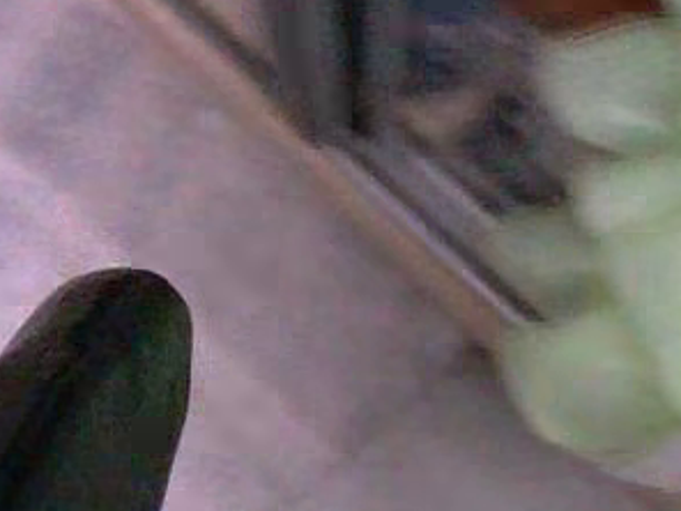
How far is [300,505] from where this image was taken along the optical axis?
0.70 metres

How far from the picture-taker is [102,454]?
0.08 meters

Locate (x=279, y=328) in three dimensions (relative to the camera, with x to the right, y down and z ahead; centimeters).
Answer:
(-4.6, 5.7, 72.5)

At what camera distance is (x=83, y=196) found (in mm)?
764

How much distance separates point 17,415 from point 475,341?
0.65m

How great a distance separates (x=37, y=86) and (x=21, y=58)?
29 mm

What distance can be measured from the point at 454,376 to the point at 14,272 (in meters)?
0.35

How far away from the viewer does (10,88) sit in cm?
79.3

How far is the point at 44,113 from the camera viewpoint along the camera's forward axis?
2.573 ft

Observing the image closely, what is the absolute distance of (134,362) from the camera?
0.09 metres

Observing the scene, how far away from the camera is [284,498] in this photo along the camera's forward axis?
698 mm

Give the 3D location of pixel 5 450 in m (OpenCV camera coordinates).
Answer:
(-0.024, 0.014, 0.069)

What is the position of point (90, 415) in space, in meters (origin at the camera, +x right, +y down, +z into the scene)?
(-0.020, 0.013, 0.076)

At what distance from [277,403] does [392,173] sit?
20.5 centimetres

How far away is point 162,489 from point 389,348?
620mm

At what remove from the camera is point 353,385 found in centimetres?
71.1

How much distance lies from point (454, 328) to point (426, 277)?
0.214 ft

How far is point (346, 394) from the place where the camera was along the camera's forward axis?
71.0cm
